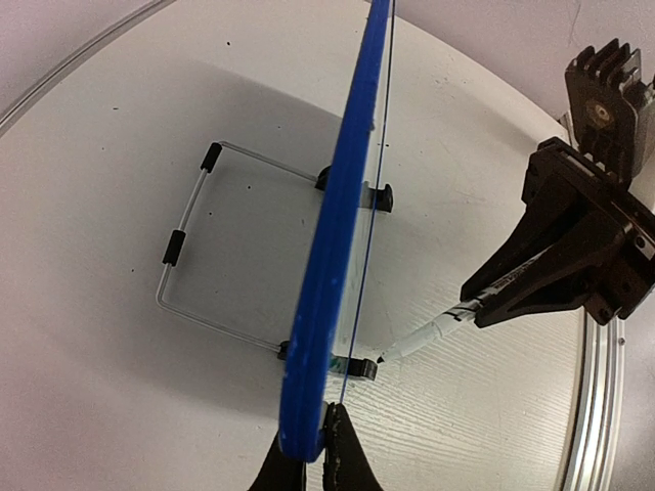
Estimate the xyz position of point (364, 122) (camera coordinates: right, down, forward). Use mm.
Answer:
(9, -22, 64)

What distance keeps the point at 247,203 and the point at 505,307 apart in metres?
0.22

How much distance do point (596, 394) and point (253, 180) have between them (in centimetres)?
46.4

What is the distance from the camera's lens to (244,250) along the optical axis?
10.85 inches

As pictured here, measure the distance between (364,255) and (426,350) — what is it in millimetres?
100

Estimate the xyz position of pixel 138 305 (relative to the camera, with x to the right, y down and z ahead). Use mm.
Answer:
(-134, 49, 234)

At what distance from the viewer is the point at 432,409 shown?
0.26 metres

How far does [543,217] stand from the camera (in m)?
0.15

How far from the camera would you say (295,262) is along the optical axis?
28.3cm

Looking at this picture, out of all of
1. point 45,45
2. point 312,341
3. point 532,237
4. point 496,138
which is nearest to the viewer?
point 312,341

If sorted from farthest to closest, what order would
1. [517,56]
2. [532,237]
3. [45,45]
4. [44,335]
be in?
[517,56]
[45,45]
[44,335]
[532,237]

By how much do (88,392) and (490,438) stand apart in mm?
338

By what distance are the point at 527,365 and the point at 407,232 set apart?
19.3 centimetres

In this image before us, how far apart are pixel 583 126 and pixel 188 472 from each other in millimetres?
302

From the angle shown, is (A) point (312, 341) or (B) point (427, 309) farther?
(B) point (427, 309)

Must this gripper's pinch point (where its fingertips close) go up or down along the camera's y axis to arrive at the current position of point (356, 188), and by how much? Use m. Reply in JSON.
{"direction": "up", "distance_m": 0.060}

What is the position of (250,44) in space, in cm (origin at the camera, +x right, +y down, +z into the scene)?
(-8.7, -24.8, 39.1)

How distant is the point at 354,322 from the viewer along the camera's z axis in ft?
0.90

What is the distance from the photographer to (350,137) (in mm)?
62

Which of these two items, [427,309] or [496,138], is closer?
[427,309]

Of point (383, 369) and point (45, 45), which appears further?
point (45, 45)

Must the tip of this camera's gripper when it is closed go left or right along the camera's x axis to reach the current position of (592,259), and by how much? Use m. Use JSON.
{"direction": "right", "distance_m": 0.126}

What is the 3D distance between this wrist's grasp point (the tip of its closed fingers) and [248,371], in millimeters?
158

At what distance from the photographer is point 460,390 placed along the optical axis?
27.3 centimetres

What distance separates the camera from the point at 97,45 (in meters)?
0.34

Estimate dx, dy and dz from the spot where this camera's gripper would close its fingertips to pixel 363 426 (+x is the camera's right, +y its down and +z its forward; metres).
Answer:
(0.034, 0.091, 0.146)

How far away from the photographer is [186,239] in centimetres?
26.6
